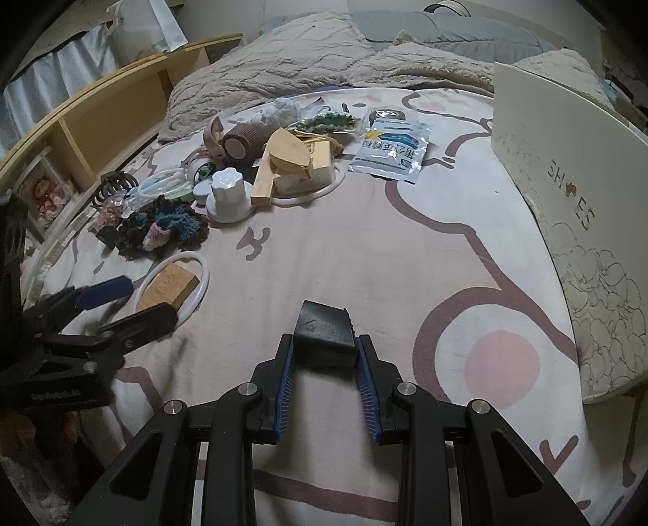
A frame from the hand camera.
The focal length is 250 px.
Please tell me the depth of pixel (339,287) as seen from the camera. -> 0.146 meters
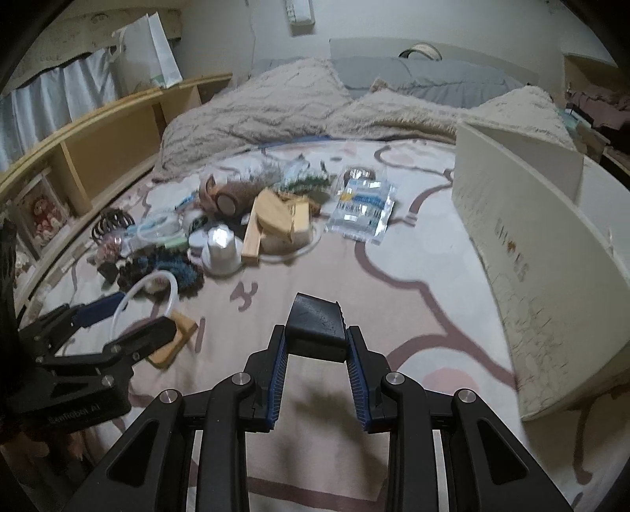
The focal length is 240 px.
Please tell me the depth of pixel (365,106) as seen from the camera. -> 0.526 meters
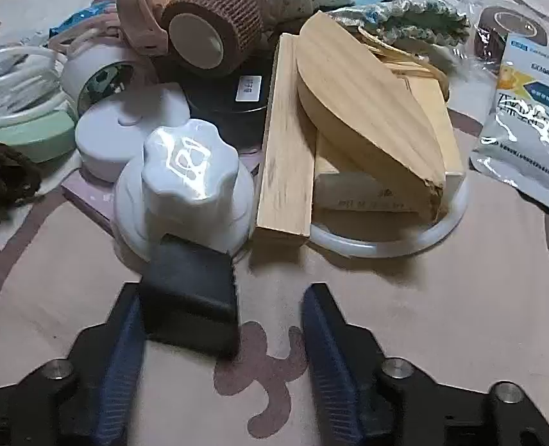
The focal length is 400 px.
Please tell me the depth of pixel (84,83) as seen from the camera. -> 0.152 meters
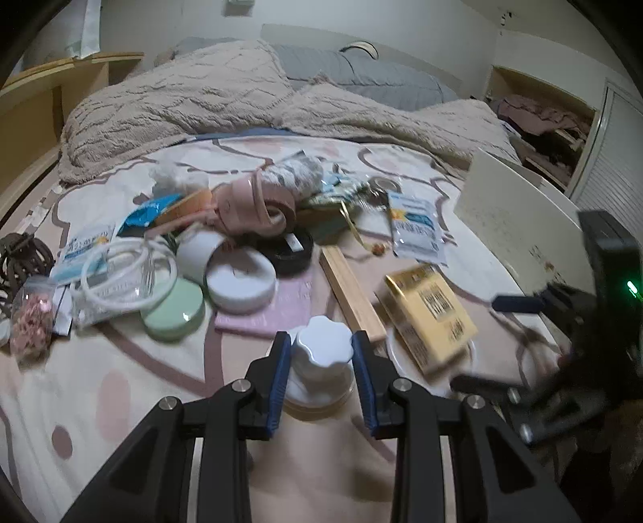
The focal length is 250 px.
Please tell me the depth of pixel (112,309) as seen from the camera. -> 0.118 meters
